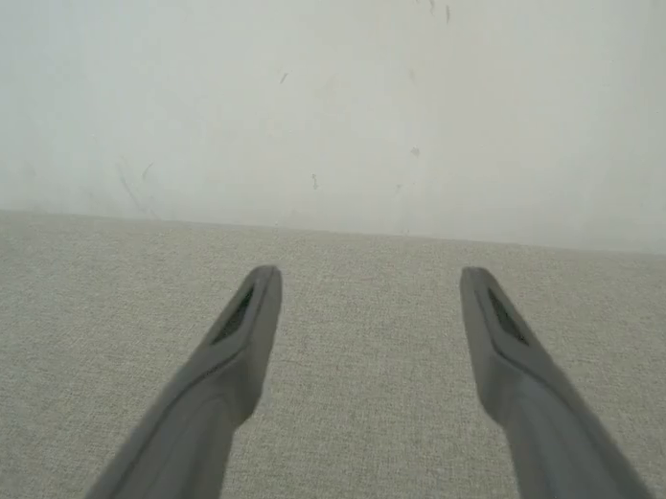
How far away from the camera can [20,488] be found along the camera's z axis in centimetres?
24.3

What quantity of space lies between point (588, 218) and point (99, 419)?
0.528m

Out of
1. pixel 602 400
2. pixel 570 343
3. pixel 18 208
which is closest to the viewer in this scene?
pixel 602 400

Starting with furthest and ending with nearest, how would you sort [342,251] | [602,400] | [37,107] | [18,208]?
[18,208] > [37,107] > [342,251] > [602,400]

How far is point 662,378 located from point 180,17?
55.5cm

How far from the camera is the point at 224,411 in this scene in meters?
0.083

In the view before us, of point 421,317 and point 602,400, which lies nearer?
point 602,400

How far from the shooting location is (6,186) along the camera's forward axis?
704 mm

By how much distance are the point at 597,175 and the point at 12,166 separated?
76.7 centimetres

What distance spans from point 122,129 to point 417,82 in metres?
0.376

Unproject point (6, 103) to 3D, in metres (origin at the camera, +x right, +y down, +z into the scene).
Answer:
(-0.424, -0.189, 0.626)

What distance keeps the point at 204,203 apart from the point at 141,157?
98mm

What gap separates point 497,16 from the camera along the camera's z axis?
17.69 inches

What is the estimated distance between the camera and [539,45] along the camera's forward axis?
17.95 inches

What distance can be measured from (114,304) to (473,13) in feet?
1.375

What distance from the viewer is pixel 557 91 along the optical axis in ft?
1.562

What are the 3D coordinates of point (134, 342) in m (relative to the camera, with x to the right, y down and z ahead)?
(-0.130, 0.060, 0.324)

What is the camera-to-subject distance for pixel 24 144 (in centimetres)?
65.6

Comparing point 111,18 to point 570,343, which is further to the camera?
point 111,18

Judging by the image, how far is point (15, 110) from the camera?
629 millimetres

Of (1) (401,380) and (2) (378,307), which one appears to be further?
(2) (378,307)

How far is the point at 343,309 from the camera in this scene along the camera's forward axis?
0.348m

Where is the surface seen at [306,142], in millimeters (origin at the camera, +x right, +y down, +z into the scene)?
(-34, -130, 569)
